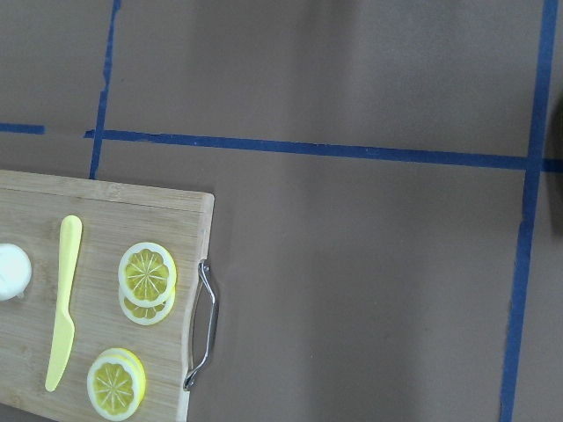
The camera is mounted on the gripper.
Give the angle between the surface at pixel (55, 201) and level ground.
about 1 deg
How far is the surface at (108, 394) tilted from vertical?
about 88 deg
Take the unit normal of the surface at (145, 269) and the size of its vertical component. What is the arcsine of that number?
about 89 deg
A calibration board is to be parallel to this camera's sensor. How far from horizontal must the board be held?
about 16 deg
